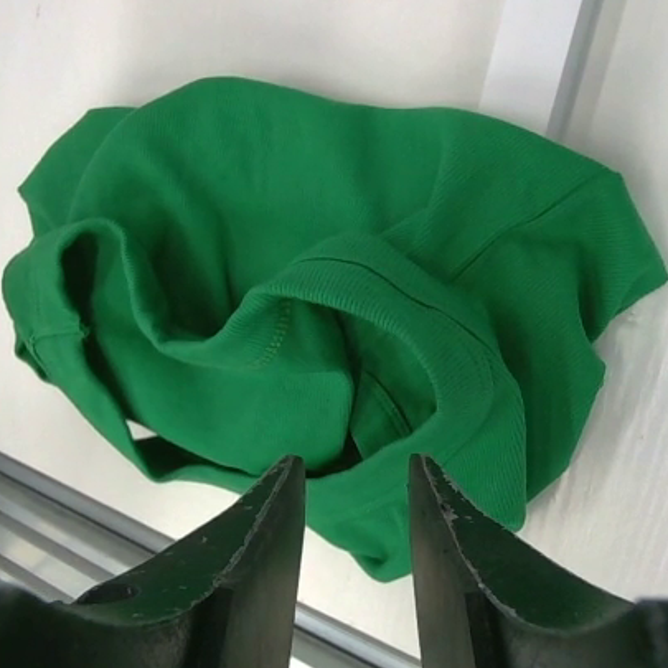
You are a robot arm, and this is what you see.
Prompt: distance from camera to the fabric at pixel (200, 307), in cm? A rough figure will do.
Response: Around 29 cm.

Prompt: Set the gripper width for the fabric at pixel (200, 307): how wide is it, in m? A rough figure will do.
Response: Around 0.18 m.

